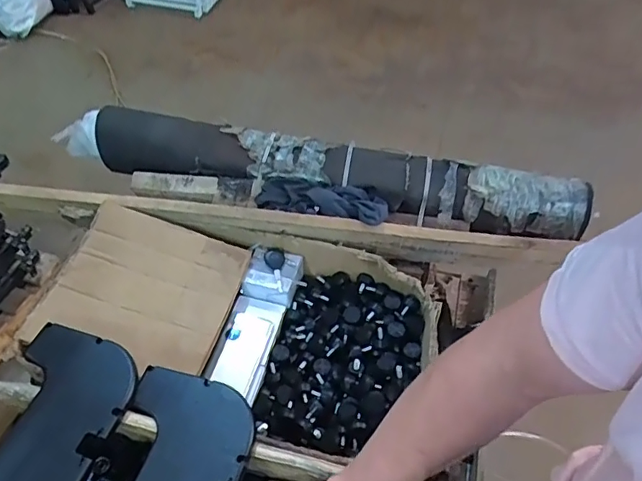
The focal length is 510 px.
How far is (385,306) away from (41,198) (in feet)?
1.998

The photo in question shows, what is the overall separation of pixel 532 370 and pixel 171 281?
0.574 m

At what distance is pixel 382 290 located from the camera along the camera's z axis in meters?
0.851

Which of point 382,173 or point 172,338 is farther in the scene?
point 382,173

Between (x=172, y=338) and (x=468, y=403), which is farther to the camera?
(x=172, y=338)

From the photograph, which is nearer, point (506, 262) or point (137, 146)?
point (506, 262)

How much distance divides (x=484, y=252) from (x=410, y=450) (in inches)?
17.85

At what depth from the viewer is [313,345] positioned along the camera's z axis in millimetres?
799

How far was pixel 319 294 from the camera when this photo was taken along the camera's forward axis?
0.873 m

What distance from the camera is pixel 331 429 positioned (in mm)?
709

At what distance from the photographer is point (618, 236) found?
342 mm

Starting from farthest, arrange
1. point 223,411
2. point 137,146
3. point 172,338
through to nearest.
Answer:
point 137,146
point 172,338
point 223,411

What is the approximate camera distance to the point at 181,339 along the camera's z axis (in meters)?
0.749

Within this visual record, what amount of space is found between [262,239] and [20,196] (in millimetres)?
420

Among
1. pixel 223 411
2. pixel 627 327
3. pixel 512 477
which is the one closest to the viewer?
pixel 627 327

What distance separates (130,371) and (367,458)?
0.327 meters

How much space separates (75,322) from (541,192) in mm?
773

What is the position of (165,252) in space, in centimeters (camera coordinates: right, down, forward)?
(-25.3, 1.9, 82.5)

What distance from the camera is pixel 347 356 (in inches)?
30.97

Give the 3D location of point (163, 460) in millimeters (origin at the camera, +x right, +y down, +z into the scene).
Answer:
(-183, 256, 589)

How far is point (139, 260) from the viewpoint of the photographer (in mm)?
812

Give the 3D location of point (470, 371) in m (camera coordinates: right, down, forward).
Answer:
(0.128, 0.113, 0.434)

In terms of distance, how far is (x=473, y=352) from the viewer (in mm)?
434
